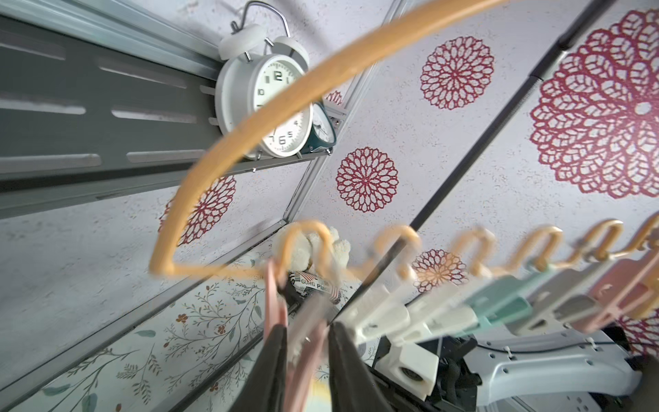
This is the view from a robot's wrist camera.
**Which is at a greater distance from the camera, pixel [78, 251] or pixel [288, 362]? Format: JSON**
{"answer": "pixel [78, 251]"}

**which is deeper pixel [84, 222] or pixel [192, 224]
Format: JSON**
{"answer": "pixel [192, 224]"}

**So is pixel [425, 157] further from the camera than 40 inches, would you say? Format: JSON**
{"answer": false}

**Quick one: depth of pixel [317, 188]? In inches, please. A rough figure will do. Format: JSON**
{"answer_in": 35}

